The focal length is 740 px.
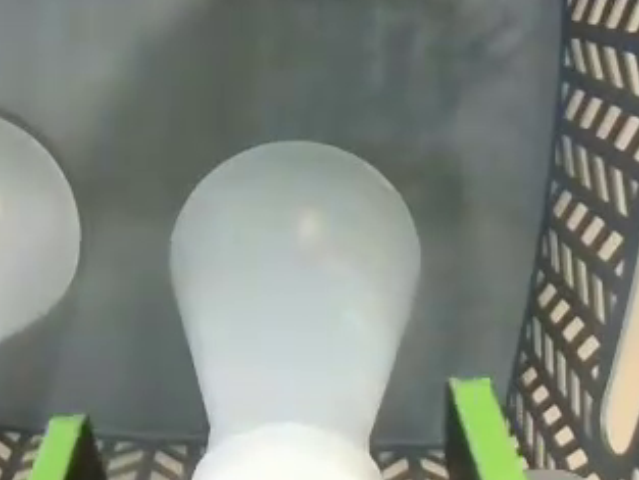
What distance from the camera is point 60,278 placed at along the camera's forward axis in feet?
0.791

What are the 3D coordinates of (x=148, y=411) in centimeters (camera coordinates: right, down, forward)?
(-6.7, 6.9, 28.4)

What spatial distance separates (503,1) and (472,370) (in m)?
0.138

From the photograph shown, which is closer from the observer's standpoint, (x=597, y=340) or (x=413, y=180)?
(x=597, y=340)

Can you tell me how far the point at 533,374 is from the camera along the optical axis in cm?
26.6

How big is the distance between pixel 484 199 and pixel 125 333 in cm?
14.0

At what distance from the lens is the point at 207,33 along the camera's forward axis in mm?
231

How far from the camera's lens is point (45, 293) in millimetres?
235

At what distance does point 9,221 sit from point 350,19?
0.408 ft

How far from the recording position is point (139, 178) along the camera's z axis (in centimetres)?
24.7

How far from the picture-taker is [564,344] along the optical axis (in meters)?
0.239

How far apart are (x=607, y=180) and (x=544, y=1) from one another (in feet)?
0.215

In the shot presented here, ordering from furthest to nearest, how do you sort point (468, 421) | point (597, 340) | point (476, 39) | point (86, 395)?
point (86, 395) → point (476, 39) → point (597, 340) → point (468, 421)

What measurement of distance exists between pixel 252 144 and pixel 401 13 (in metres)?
0.065

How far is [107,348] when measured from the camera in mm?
272

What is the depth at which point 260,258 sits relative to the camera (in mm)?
203

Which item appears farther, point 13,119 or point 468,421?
point 13,119

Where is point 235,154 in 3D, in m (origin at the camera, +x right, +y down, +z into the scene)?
(-0.028, -0.029, 0.245)

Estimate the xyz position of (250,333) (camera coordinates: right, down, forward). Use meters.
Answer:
(-0.016, 0.022, 0.175)

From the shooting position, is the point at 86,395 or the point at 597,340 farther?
the point at 86,395

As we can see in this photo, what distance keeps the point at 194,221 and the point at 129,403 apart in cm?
9.0

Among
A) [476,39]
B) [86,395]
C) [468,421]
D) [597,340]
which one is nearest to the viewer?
[468,421]

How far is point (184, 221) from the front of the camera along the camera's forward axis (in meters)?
0.245
